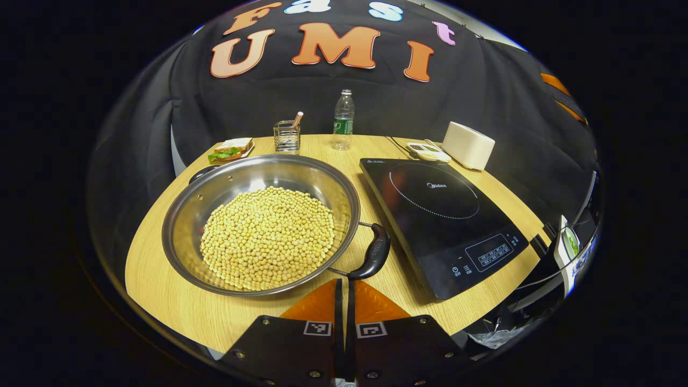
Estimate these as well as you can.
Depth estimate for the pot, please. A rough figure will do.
239 mm, roughly.
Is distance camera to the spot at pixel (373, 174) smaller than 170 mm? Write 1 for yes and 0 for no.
0
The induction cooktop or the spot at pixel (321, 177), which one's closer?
Closer: the induction cooktop
